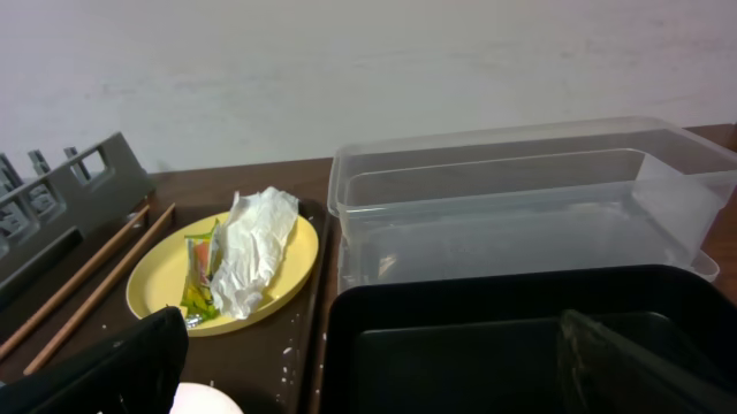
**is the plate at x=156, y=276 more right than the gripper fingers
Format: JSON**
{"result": false}

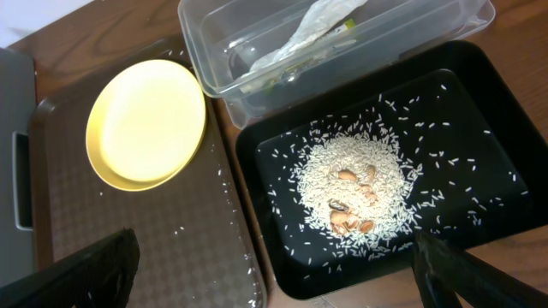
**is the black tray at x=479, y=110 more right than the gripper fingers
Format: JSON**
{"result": true}

